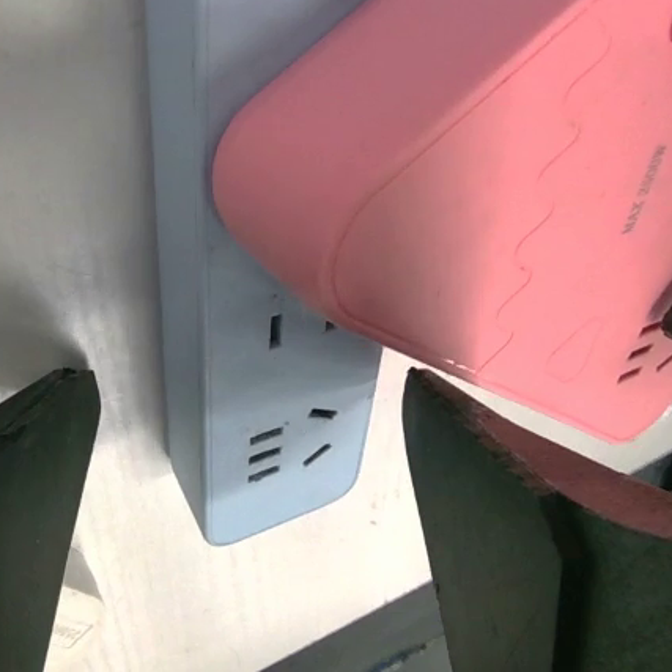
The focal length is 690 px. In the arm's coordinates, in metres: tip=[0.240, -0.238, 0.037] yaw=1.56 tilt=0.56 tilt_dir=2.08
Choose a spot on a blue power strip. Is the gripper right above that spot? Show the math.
Blue power strip: pixel (235, 310)
Going straight down, the gripper lands at: (238, 388)
Offset right in the picture ≈ -0.007 m
Offset up in the picture ≈ 0.031 m
Picture right, in the arm's axes = (cos(yaw), sin(yaw)) = (cos(1.56), sin(1.56)) = (0.011, 1.000)
Picture up, in the arm's axes = (-sin(yaw), cos(yaw)) = (-1.000, 0.011)
Move = offset right · picture right + offset up · picture up = -0.007 · (0.011, 1.000) + 0.031 · (-1.000, 0.011) = (-0.031, -0.007) m
Target = tip + move = (0.240, -0.238) + (-0.031, -0.007) = (0.209, -0.245) m
Distance to move = √((-0.031)² + (-0.007)²) = 0.032 m
Lined up (within 0.02 m)? 0.032 ≥ 0.02, so no
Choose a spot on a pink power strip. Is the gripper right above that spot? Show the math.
Pink power strip: pixel (520, 153)
Going straight down, the gripper lands at: (238, 388)
Offset right in the picture ≈ 0.017 m
Offset up in the picture ≈ 0.066 m
Picture right, in the arm's axes = (cos(yaw), sin(yaw)) = (cos(1.56), sin(1.56)) = (0.011, 1.000)
Picture up, in the arm's axes = (-sin(yaw), cos(yaw)) = (-1.000, 0.011)
Move = offset right · picture right + offset up · picture up = 0.017 · (0.011, 1.000) + 0.066 · (-1.000, 0.011) = (-0.066, 0.018) m
Target = tip + move = (0.240, -0.238) + (-0.066, 0.018) = (0.174, -0.220) m
Distance to move = √((-0.066)² + 0.018²) = 0.068 m
Lined up (within 0.02 m)? 0.068 ≥ 0.02, so no
